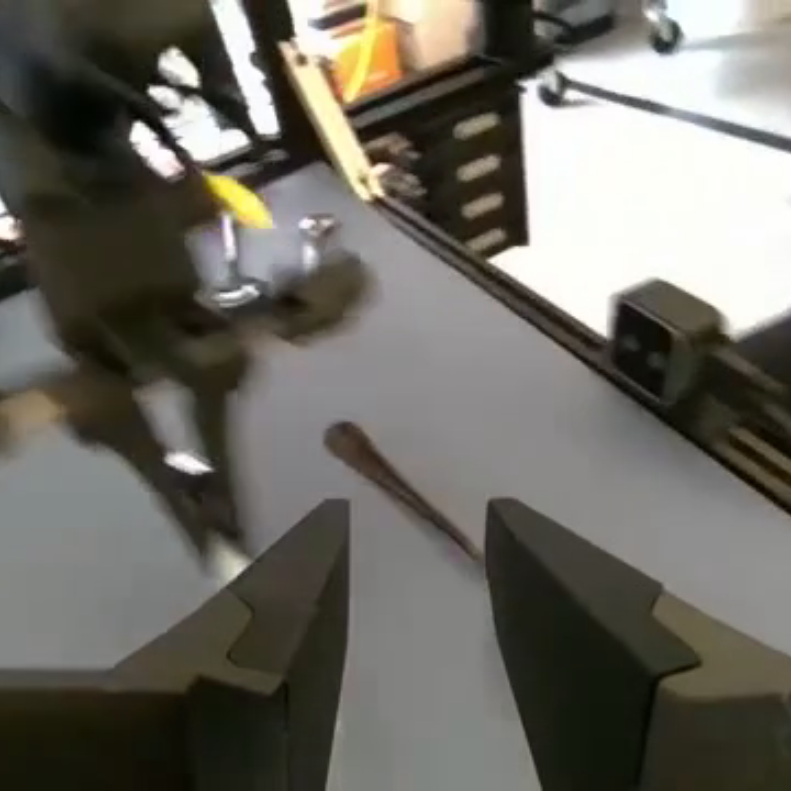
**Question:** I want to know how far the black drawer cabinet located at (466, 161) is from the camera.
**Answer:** Somewhere near 72.5 cm.

